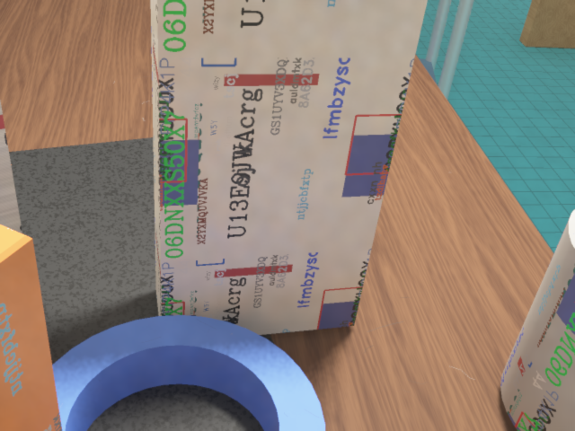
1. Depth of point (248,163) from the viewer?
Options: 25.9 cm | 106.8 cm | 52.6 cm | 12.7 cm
25.9 cm
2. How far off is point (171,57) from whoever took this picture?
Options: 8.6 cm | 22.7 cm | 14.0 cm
22.7 cm
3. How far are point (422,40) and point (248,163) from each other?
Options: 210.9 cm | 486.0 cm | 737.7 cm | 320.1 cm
210.9 cm
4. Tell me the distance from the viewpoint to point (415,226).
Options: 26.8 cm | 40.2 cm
40.2 cm
